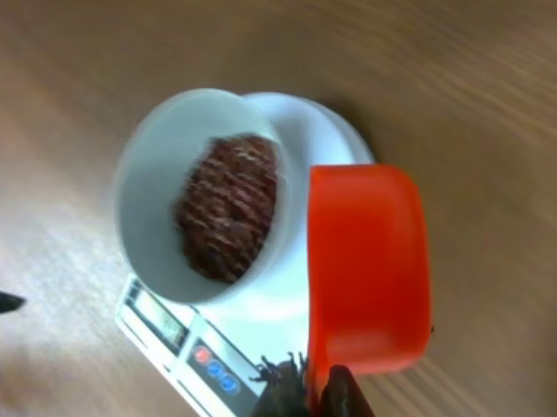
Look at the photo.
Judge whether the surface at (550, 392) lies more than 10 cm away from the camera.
yes
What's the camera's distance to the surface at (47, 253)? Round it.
roughly 46 cm
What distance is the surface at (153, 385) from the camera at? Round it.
roughly 38 cm
